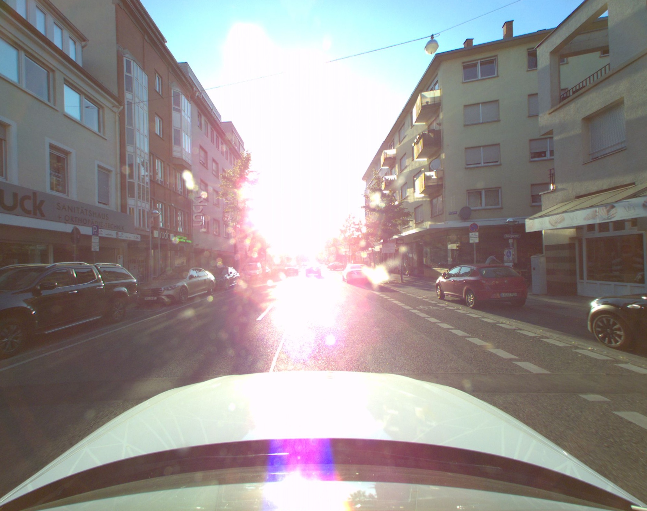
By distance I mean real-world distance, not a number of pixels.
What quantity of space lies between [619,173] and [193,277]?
53.0 ft

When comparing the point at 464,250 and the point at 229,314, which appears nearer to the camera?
the point at 229,314

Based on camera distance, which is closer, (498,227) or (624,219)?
(624,219)

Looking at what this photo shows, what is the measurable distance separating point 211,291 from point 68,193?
7331 millimetres

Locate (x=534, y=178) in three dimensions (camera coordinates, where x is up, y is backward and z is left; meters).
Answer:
(5.14, -21.17, -14.22)

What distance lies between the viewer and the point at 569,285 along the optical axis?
12140 mm

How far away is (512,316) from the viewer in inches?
333

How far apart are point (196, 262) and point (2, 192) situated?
1774cm

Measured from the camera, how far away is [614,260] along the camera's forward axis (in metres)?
11.1

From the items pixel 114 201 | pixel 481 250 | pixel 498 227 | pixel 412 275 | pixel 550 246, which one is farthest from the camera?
pixel 412 275

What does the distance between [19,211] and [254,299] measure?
26.1 feet

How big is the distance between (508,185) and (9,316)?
25.6 m

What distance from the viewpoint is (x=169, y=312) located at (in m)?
9.60

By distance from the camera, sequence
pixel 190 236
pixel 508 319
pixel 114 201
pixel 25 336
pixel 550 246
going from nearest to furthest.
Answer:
pixel 25 336, pixel 508 319, pixel 550 246, pixel 114 201, pixel 190 236

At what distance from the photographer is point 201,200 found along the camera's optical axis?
2374cm

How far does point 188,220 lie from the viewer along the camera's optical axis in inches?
912

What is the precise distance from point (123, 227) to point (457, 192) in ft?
69.9

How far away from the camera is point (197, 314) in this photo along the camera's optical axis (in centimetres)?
901

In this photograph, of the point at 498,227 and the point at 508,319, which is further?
the point at 498,227

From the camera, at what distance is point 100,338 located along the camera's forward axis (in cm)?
629

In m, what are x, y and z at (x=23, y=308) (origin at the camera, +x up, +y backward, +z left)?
(-1.06, -5.56, 6.05)

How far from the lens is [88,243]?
1200cm

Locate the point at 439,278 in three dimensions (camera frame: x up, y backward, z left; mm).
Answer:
(-951, -12707, -4788)
